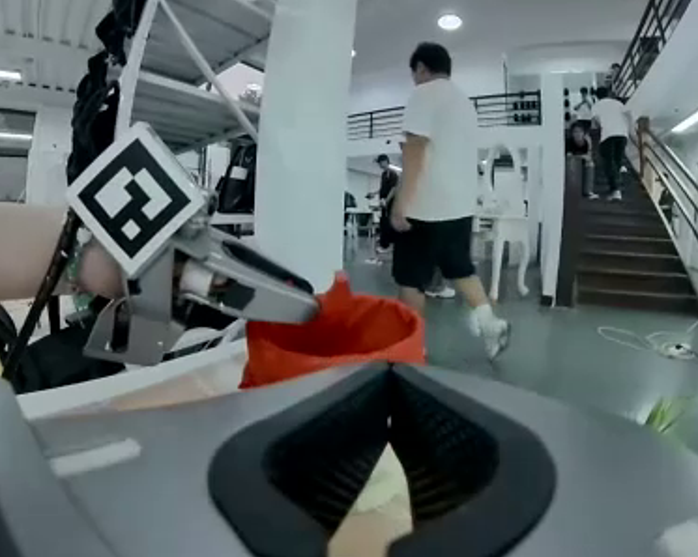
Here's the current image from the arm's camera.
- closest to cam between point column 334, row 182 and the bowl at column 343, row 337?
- the bowl at column 343, row 337
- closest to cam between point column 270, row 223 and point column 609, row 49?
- point column 270, row 223
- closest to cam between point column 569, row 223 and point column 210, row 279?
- point column 210, row 279
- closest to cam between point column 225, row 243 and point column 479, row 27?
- point column 225, row 243
